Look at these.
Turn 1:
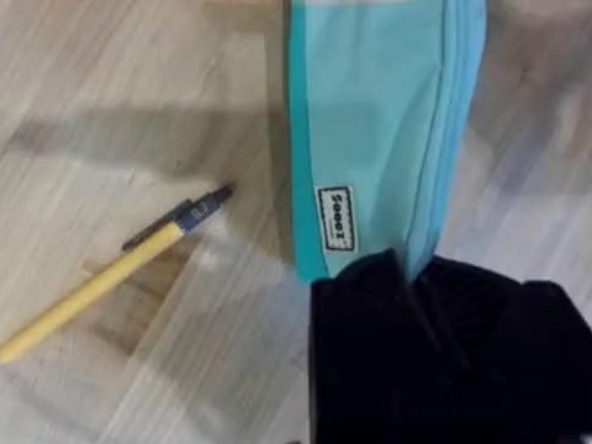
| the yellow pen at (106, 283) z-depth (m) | 0.23 |
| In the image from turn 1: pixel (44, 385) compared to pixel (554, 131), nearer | pixel (44, 385) |
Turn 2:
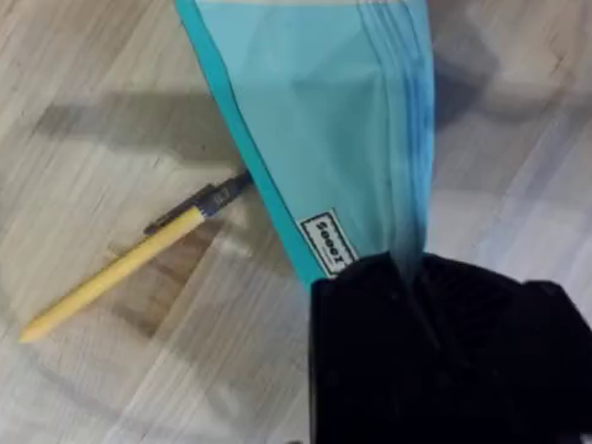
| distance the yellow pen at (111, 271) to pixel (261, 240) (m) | 0.08 |
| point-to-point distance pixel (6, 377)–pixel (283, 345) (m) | 0.15 |
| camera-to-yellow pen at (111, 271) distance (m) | 0.23 |
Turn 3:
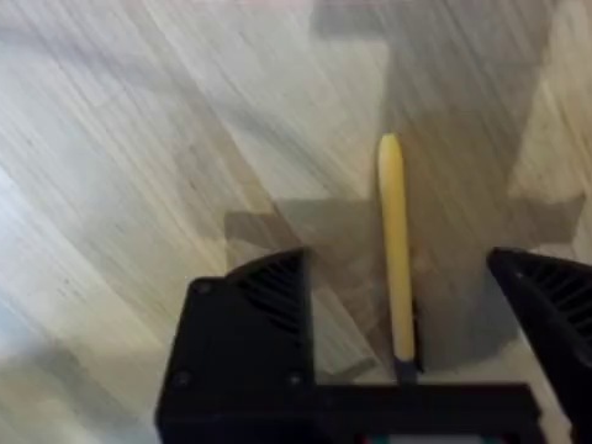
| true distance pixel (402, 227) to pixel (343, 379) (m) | 0.10 |
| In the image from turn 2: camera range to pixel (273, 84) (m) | 0.21 |
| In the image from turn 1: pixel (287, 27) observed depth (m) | 0.25 |
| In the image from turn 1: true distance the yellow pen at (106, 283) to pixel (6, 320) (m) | 0.05 |
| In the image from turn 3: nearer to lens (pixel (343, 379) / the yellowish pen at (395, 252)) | yellowish pen at (395, 252) |
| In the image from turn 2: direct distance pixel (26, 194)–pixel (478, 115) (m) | 0.26 |
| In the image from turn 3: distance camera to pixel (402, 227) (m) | 0.19 |
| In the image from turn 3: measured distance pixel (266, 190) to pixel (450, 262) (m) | 0.09 |
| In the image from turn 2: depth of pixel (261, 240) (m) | 0.25 |
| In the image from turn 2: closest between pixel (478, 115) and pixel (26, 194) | pixel (26, 194) |
